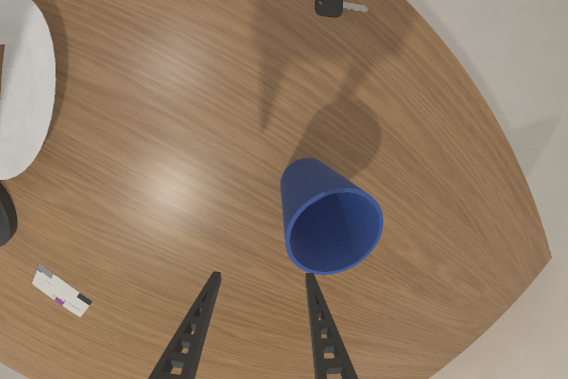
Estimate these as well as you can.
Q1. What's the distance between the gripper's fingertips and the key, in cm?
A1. 21.1 centimetres

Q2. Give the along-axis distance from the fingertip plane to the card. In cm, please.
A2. 8.5 centimetres

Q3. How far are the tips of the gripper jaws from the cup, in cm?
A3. 10.9 centimetres

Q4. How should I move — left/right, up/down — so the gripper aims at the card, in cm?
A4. Left 28.0 centimetres, down 11.4 centimetres

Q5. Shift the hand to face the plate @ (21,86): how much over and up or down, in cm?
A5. Left 22.6 centimetres, up 13.5 centimetres

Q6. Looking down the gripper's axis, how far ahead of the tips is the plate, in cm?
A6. 6.4 centimetres

